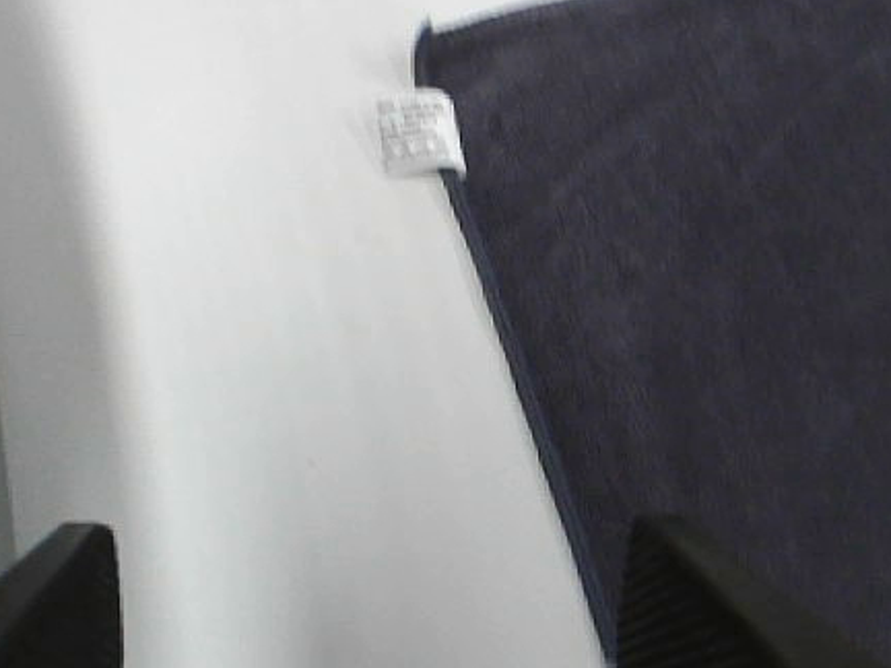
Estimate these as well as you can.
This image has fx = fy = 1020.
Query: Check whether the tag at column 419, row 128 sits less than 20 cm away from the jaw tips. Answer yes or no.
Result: no
